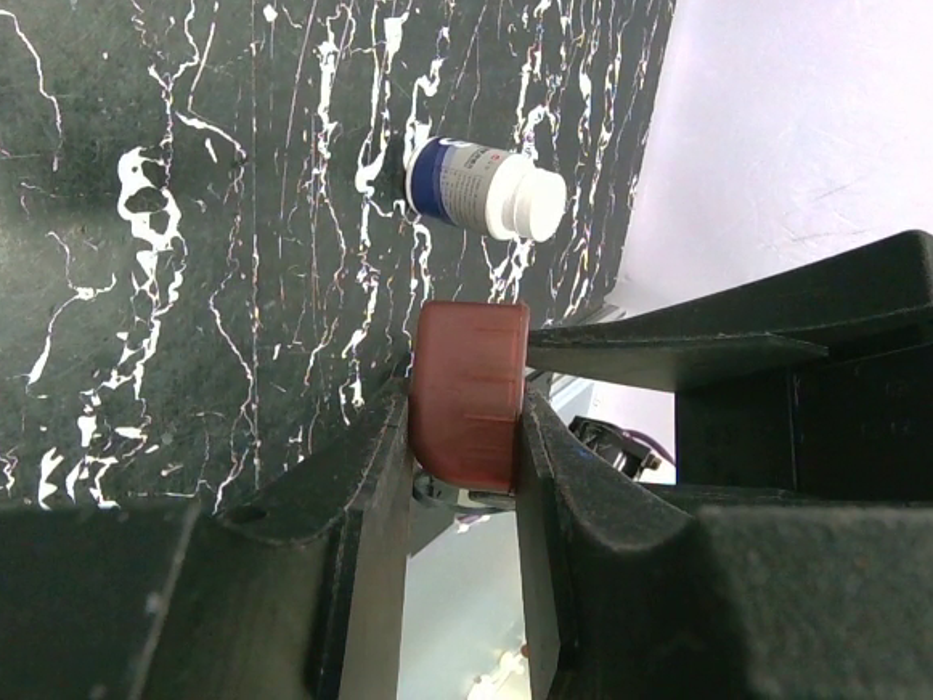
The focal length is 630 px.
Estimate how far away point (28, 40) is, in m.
0.203
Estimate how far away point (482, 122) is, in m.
0.428
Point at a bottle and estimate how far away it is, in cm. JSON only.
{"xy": [485, 190], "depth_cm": 34.9}
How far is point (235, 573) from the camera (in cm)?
4.3
